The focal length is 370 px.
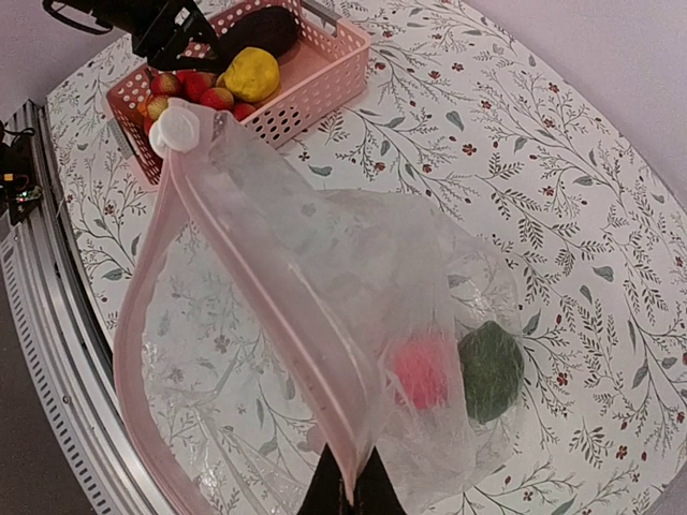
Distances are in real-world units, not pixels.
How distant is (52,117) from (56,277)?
0.33 meters

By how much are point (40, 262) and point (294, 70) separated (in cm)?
45.3

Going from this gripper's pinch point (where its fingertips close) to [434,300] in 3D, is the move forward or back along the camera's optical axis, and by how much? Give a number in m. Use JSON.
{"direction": "forward", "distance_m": 0.223}

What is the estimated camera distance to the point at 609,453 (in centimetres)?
28.6

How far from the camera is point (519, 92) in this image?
0.43 m

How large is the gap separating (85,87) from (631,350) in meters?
0.91

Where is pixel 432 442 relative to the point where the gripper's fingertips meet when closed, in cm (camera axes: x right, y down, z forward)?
(7.6, 11.5, 19.7)

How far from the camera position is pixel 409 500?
0.954 feet

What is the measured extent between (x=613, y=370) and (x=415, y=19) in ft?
1.81

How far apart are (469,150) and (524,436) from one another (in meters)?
0.32

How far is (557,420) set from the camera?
1.003 ft

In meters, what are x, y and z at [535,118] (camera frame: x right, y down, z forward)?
(0.249, -0.179, 0.414)

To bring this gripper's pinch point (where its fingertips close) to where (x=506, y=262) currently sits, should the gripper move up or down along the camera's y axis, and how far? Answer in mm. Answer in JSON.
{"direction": "up", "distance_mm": 45}

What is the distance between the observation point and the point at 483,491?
0.29 m

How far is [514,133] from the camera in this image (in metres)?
0.41

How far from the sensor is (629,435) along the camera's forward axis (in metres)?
0.29

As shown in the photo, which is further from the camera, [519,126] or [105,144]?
[105,144]

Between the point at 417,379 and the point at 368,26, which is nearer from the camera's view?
the point at 417,379

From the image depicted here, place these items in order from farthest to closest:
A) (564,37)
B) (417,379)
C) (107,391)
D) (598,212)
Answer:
(564,37), (598,212), (107,391), (417,379)

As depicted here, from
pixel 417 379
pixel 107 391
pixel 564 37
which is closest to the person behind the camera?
pixel 417 379

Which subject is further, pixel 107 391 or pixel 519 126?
pixel 519 126

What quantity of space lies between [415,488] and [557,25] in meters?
0.61

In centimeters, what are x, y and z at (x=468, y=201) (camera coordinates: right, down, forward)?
(13.5, -5.9, 38.3)

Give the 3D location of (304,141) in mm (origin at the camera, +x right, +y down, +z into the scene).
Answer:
(-48, -135, 418)

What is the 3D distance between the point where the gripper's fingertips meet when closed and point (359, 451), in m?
0.02

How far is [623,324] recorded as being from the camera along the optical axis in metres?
0.33

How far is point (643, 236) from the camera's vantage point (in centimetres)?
35.7
